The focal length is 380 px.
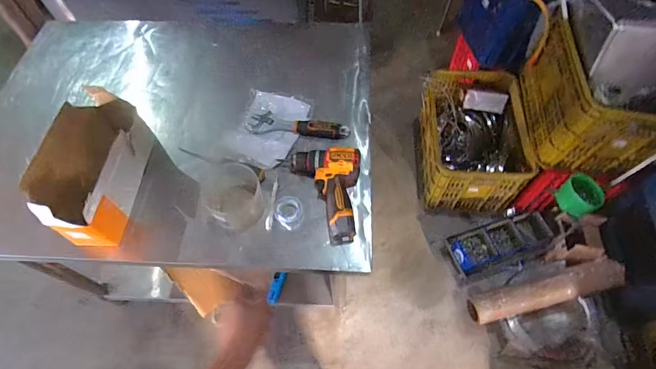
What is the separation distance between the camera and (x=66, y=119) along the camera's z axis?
754mm

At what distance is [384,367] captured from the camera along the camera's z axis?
1.320 m

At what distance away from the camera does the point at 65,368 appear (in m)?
1.433

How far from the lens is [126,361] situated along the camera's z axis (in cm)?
136.0

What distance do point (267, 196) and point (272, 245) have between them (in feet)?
0.356

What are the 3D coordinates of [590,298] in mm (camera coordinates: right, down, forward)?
(875, 382, 1252)

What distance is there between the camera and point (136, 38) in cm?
111.5

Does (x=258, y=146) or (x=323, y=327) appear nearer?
(x=258, y=146)

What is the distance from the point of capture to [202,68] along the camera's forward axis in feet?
3.511

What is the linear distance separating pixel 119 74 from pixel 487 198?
1324 millimetres

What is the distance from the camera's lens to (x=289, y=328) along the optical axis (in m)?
1.339

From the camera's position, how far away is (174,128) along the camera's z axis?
949 millimetres

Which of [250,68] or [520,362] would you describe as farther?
[520,362]

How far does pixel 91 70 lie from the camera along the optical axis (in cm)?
107.1

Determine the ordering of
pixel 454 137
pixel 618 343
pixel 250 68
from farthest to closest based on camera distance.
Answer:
pixel 454 137
pixel 618 343
pixel 250 68

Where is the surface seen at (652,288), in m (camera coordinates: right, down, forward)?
(1.027, 0.329, 1.190)

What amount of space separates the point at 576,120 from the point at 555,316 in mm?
642

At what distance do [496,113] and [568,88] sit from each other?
0.375 metres

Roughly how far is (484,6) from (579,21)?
0.408m

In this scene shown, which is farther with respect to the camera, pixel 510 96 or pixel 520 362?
pixel 510 96

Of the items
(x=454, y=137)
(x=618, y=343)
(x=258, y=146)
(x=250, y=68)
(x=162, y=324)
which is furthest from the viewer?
(x=454, y=137)

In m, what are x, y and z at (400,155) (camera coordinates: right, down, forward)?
(0.328, -0.132, 1.698)

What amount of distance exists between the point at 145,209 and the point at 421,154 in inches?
45.47
